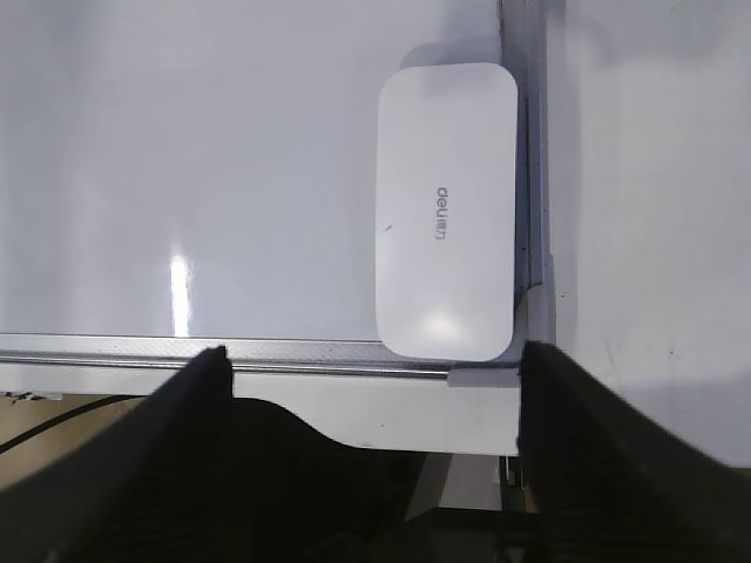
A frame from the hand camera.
Guess the length of the eraser.
=> 14.5 cm
3 cm of clearance, enough for the eraser? Reply YES or NO.
=> NO
What is the distance between the camera and the eraser?
=> 28.0 cm
